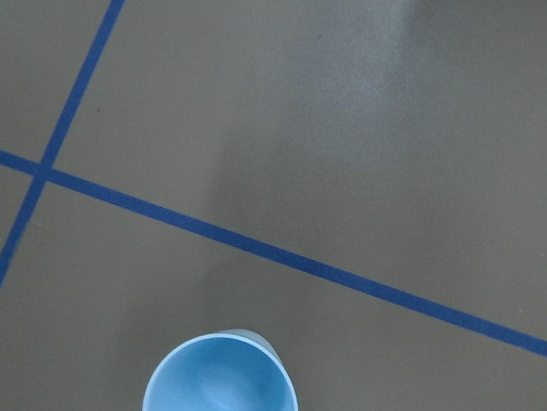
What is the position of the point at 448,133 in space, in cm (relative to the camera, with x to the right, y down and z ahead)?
(12.6, -5.2, 31.1)

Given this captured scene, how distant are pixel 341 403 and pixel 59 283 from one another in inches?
8.40

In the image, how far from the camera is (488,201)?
304mm

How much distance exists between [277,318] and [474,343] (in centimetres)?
13.6

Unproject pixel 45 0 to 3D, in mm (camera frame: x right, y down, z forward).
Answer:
(-175, -157, 332)

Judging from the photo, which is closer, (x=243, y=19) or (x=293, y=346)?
(x=293, y=346)

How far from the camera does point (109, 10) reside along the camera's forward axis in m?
0.330

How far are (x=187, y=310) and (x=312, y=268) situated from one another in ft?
0.303

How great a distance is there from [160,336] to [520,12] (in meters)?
0.354

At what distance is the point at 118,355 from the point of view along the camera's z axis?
0.981ft

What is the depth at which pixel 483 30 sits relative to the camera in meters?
0.319

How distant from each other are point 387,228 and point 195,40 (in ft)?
0.650

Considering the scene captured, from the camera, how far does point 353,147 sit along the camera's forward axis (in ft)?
1.022

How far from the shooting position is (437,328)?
0.968 feet

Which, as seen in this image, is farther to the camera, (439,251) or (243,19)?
(243,19)

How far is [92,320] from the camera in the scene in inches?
11.90

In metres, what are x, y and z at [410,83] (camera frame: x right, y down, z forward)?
(0.100, -0.089, 0.316)

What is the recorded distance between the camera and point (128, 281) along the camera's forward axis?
12.00 inches

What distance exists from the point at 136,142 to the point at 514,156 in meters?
0.273

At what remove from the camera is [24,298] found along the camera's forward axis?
0.306m

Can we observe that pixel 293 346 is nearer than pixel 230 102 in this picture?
Yes
